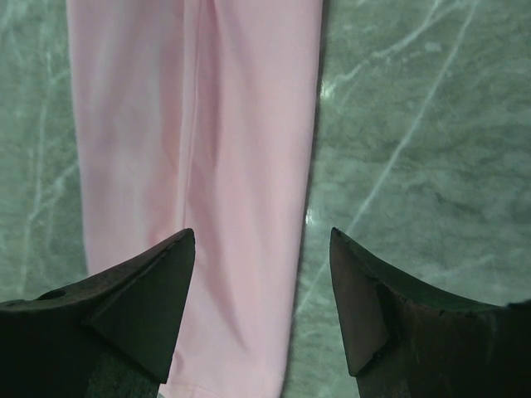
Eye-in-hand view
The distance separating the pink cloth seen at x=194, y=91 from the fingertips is 0.15 m.
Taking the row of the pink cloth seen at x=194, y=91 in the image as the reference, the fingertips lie below it.
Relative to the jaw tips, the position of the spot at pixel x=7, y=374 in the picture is lower.
